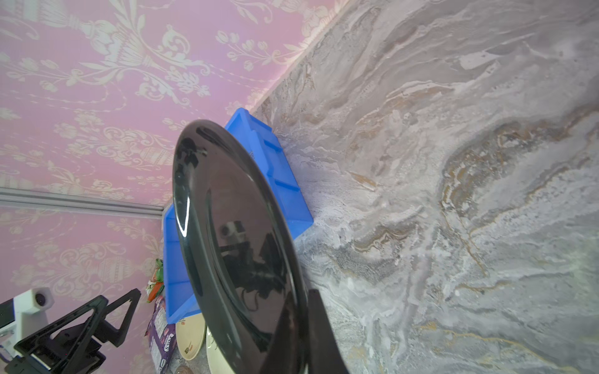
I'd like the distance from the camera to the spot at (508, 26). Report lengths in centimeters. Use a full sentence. The camera's distance to the spot at (508, 26) comes out to 23.8 cm.
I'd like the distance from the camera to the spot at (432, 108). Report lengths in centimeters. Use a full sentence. The camera's distance to the spot at (432, 108) comes out to 27.2 cm.
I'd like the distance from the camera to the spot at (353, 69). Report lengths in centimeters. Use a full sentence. The camera's distance to the spot at (353, 69) comes out to 36.5 cm.
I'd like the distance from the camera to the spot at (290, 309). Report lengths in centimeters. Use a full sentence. The camera's distance to the spot at (290, 309) comes out to 7.9 cm.
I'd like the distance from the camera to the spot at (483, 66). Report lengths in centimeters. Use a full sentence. The camera's distance to the spot at (483, 66) comes out to 24.5 cm.
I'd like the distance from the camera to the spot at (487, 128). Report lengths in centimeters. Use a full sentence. The camera's distance to the spot at (487, 128) comes out to 23.2 cm.
